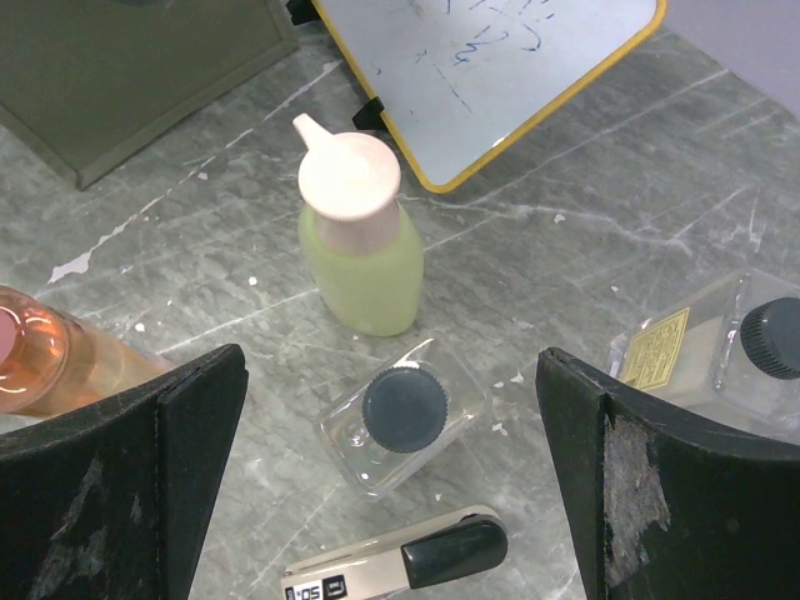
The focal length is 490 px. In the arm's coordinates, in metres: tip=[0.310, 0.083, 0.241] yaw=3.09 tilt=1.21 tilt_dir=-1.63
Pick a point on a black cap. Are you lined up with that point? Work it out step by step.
Black cap: pixel (404, 399)
Where the gripper would land if lowered straight down: (399, 381)
Gap right in the image ≈ 0.002 m
Gap up in the image ≈ -0.007 m
Image right, in the arm's axes = (cos(yaw), sin(yaw)) = (cos(3.09), sin(3.09)) = (-0.999, 0.052)
Image up, in the arm's axes = (-sin(yaw), cos(yaw)) = (-0.052, -0.999)
Move = gap right × image right + gap up × image up = 0.002 × (-0.999, 0.052) + (-0.007) × (-0.052, -0.999) = (-0.002, 0.007) m
New position = tip + move = (0.310, 0.083) + (-0.002, 0.007) = (0.308, 0.090) m
Distance to move = √((-0.002)² + 0.007²) = 0.007 m
Lined up (within 0.02 m)? 0.007 < 0.02, so yes
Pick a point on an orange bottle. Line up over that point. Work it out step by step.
Orange bottle: pixel (63, 365)
Where the gripper would land if lowered straight down: (399, 381)
Gap right in the image ≈ -0.154 m
Gap up in the image ≈ 0.009 m
Image right, in the arm's axes = (cos(yaw), sin(yaw)) = (cos(3.09), sin(3.09)) = (-0.999, 0.052)
Image up, in the arm's axes = (-sin(yaw), cos(yaw)) = (-0.052, -0.999)
Move = gap right × image right + gap up × image up = -0.154 × (-0.999, 0.052) + 0.009 × (-0.052, -0.999) = (0.153, -0.017) m
New position = tip + move = (0.310, 0.083) + (0.153, -0.017) = (0.463, 0.066) m
Distance to move = √(0.153² + (-0.017)²) = 0.154 m
Already lined up (within 0.02 m)? 0.154 ≥ 0.02, so no
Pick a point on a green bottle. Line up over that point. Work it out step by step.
Green bottle: pixel (359, 240)
Where the gripper would land if lowered straight down: (399, 381)
Gap right in the image ≈ -0.021 m
Gap up in the image ≈ 0.074 m
Image right, in the arm's axes = (cos(yaw), sin(yaw)) = (cos(3.09), sin(3.09)) = (-0.999, 0.052)
Image up, in the arm's axes = (-sin(yaw), cos(yaw)) = (-0.052, -0.999)
Move = gap right × image right + gap up × image up = -0.021 × (-0.999, 0.052) + 0.074 × (-0.052, -0.999) = (0.017, -0.075) m
New position = tip + move = (0.310, 0.083) + (0.017, -0.075) = (0.327, 0.008) m
Distance to move = √(0.017² + (-0.075)²) = 0.077 m
Already lined up (within 0.02 m)? 0.077 ≥ 0.02, so no
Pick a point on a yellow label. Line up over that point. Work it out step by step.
Yellow label: pixel (654, 349)
Where the gripper would land if lowered straight down: (399, 381)
Gap right in the image ≈ 0.158 m
Gap up in the image ≈ 0.035 m
Image right, in the arm's axes = (cos(yaw), sin(yaw)) = (cos(3.09), sin(3.09)) = (-0.999, 0.052)
Image up, in the arm's axes = (-sin(yaw), cos(yaw)) = (-0.052, -0.999)
Move = gap right × image right + gap up × image up = 0.158 × (-0.999, 0.052) + 0.035 × (-0.052, -0.999) = (-0.160, -0.027) m
New position = tip + move = (0.310, 0.083) + (-0.160, -0.027) = (0.150, 0.056) m
Distance to move = √((-0.160)² + (-0.027)²) = 0.162 m
Already lined up (within 0.02 m)? 0.162 ≥ 0.02, so no
